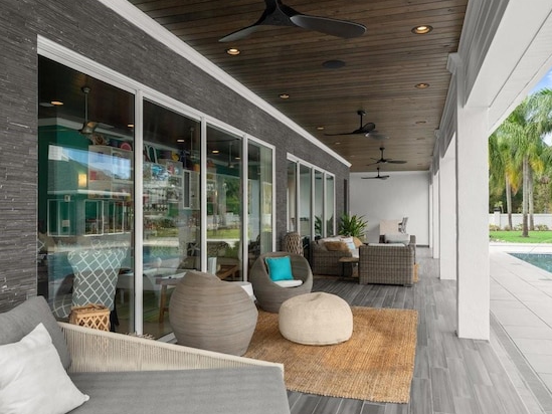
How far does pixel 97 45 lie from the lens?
125 inches

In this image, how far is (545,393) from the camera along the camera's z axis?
3.10 metres

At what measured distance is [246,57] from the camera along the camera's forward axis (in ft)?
14.9

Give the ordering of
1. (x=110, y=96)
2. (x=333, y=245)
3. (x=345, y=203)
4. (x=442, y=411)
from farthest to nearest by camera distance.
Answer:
(x=345, y=203), (x=333, y=245), (x=110, y=96), (x=442, y=411)

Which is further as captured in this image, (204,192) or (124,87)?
(204,192)

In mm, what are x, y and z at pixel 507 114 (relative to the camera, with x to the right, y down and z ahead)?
(2674, -1075, 4856)

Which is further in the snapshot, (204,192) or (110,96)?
(204,192)

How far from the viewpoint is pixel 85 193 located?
3.20 metres

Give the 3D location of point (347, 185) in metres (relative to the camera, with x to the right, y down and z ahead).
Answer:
(2.36, -0.71, 13.99)

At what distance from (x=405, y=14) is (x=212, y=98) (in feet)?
7.53

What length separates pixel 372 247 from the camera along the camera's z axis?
771 cm

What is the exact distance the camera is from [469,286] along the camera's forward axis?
4.42 meters

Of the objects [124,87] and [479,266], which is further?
[479,266]

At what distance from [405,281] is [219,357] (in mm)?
5677

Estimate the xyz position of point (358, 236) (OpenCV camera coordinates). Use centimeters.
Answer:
(243, 87, 1251)

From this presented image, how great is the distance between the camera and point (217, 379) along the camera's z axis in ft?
7.49

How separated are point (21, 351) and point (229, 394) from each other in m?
0.96

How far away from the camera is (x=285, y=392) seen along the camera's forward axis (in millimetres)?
2184

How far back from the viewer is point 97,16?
3174mm

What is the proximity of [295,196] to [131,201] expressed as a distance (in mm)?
5105

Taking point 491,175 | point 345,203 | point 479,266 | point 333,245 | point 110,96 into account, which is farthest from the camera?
point 491,175

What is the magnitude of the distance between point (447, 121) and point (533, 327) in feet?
10.5

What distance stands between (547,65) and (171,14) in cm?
299
